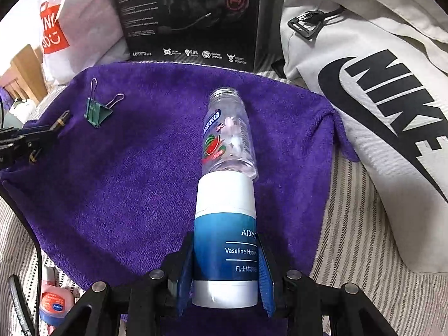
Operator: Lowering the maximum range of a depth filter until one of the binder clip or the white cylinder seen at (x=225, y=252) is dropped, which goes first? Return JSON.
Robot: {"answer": "the binder clip"}
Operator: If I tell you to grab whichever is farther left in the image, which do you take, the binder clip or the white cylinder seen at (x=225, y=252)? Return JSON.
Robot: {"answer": "the binder clip"}
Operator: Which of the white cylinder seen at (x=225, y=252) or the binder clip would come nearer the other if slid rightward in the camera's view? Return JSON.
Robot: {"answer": "the binder clip"}
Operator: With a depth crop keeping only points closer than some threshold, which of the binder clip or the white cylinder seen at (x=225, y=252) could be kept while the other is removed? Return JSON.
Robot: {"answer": "the white cylinder"}
